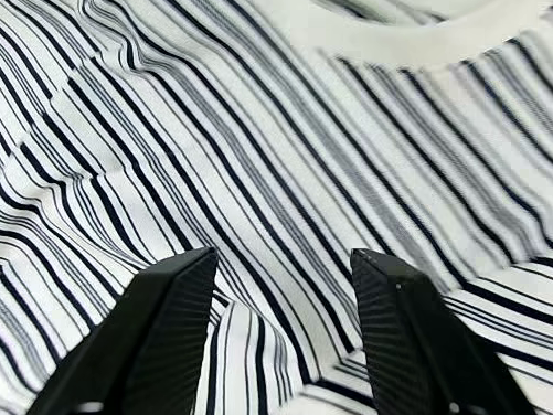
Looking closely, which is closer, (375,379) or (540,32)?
(375,379)

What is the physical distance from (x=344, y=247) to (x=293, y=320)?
4.0cm

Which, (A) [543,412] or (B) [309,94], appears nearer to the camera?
(A) [543,412]

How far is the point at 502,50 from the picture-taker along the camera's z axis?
0.157m

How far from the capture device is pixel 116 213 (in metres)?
0.174

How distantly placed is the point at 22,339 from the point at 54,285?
30 mm

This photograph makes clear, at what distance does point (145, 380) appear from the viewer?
57 mm

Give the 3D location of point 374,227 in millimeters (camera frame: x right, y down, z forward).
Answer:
(44, 9, 148)

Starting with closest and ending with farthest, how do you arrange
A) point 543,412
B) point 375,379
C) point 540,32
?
point 375,379 < point 543,412 < point 540,32

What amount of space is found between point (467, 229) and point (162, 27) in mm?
190

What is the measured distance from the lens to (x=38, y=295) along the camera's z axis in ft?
0.565

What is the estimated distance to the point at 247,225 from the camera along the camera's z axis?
0.524 feet

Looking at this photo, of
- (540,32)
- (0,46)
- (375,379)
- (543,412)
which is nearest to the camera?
(375,379)

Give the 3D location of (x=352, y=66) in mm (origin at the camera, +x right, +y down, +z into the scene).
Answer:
(38, -69, 170)

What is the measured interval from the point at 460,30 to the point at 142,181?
17.2 cm

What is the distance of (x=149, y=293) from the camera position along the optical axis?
2.74 inches

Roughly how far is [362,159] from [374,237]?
3.8 centimetres

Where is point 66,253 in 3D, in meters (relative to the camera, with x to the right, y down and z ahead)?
(-0.107, 0.024, 0.175)

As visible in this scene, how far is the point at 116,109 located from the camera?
0.191m

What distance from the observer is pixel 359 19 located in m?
0.177

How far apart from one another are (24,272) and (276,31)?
0.180m

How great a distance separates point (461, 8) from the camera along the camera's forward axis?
0.542 ft
